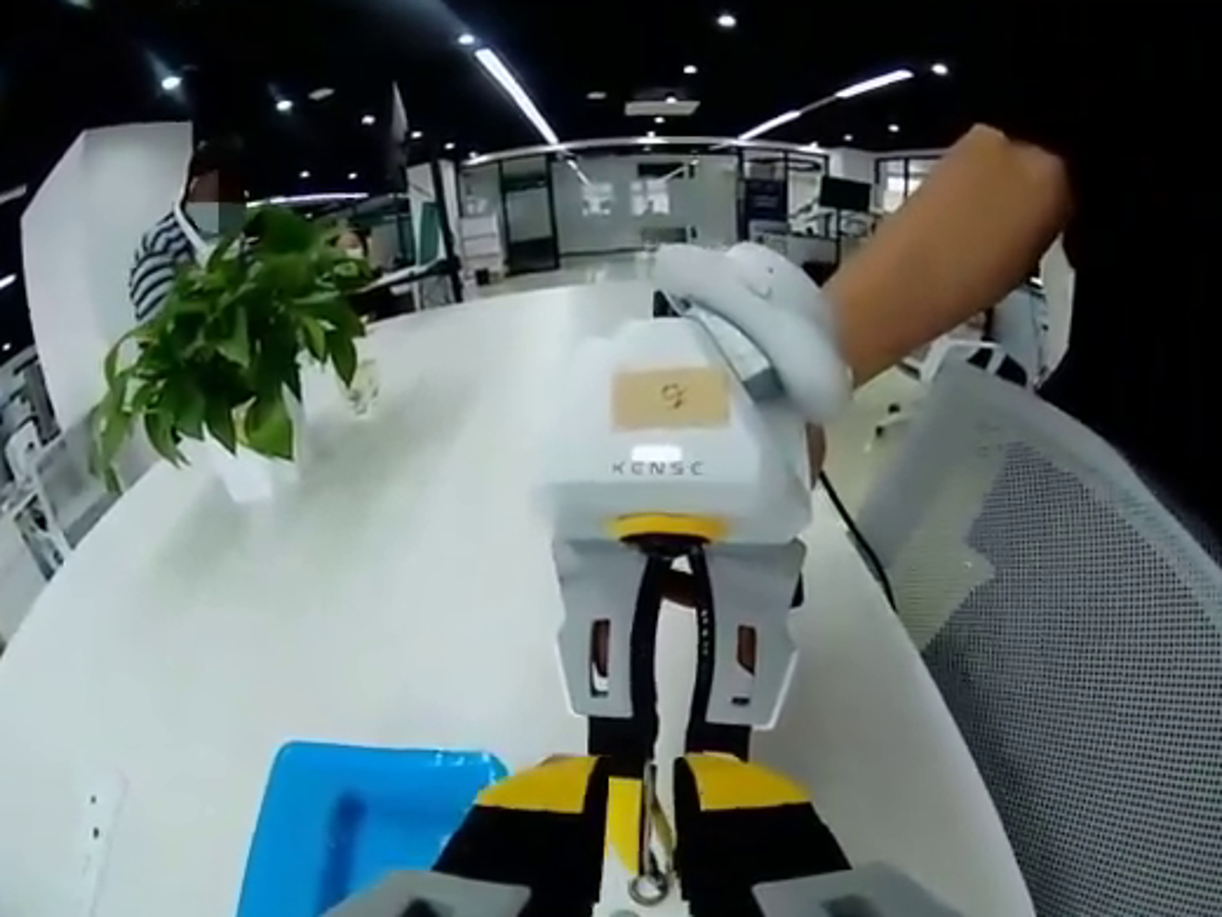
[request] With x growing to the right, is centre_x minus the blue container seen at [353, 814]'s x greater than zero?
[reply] Yes.
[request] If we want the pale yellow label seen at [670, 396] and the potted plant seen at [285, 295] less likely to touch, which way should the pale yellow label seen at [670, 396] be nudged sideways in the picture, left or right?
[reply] Right.
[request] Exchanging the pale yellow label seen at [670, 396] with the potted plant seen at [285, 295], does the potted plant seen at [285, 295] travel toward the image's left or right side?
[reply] Right.
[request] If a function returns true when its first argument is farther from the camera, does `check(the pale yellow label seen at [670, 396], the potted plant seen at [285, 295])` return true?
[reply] No.
